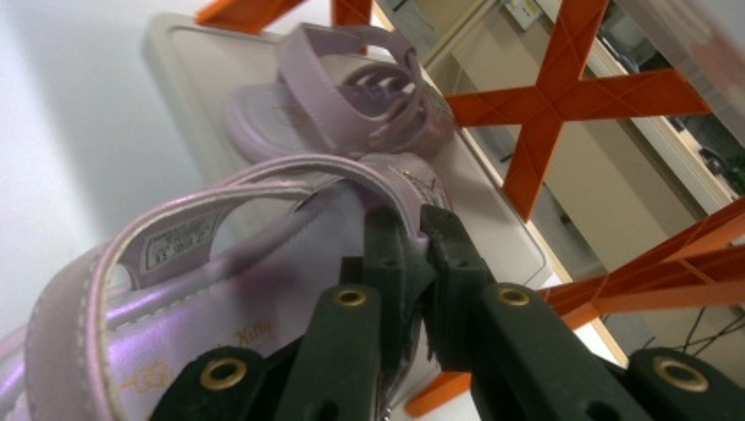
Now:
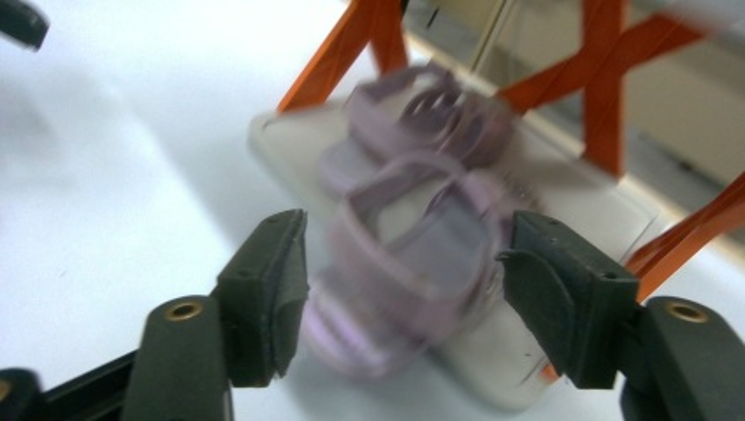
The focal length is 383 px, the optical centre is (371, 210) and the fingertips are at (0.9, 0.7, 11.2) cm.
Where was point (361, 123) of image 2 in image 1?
[292, 73]
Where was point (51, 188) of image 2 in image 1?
out of view
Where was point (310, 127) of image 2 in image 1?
[230, 52]
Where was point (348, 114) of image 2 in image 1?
[280, 54]
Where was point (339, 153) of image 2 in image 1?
[257, 98]
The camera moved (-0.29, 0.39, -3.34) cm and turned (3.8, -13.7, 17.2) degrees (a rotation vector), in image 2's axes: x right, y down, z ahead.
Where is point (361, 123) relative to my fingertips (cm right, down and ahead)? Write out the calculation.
In image 1: (292, 73)
Lens distortion: small
With the camera's turn undone = (292, 73) rotated by (-3.8, 13.7, -17.2) degrees = (353, 119)
Disparity in x = 353 - 361 = -8 px, too small to triangulate
Depth by eye ≈ 21.2 cm
Right of the camera = (x - centre x) * depth / focal length = (361 - 371) * 21.2 / 383 = -0.6 cm
Down from the camera = (y - centre y) * depth / focal length = (123 - 210) * 21.2 / 383 = -4.8 cm
Offset = (right, down, depth) - fingertips = (-0.6, -4.8, 21.2) - (0.9, 0.7, 11.2) = (-1.5, -5.5, 10.0) cm
Is that point where the fingertips would close? no
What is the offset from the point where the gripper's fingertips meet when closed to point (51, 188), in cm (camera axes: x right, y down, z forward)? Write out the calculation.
In image 1: out of view, so can't triangulate
Depth by eye ≈ 20.3 cm
Right of the camera = (x - centre x) * depth / focal length = (51 - 371) * 20.3 / 383 = -17.0 cm
Down from the camera = (y - centre y) * depth / focal length = (188 - 210) * 20.3 / 383 = -1.2 cm
Offset = (right, down, depth) - fingertips = (-17.0, -1.2, 20.3) - (0.9, 0.7, 11.2) = (-17.9, -1.9, 9.1) cm
Is that point where the fingertips would close? no
